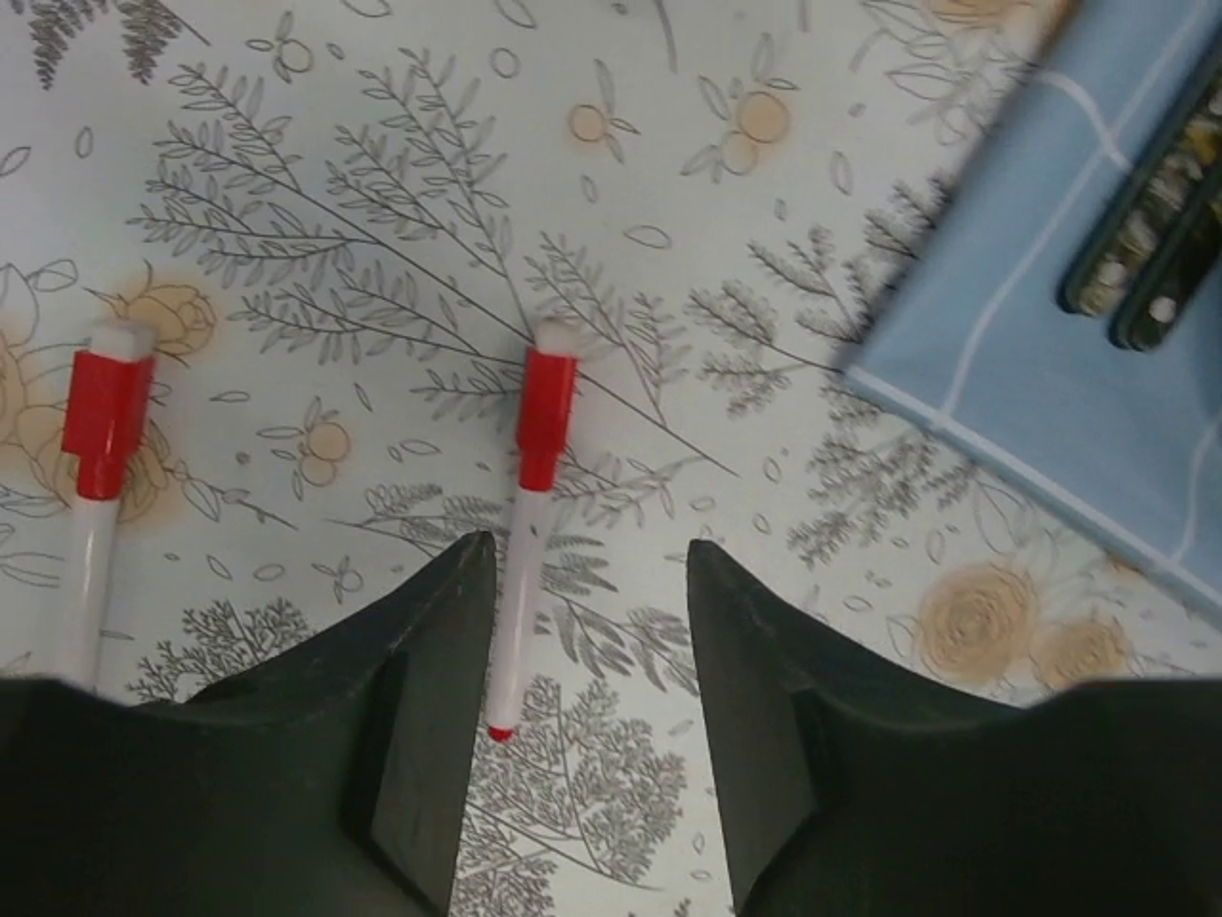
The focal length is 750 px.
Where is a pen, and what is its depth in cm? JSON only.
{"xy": [548, 381], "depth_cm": 17.4}
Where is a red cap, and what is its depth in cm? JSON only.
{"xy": [107, 392], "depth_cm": 16.0}
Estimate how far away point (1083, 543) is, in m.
0.222
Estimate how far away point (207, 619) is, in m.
0.189
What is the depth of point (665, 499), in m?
0.199
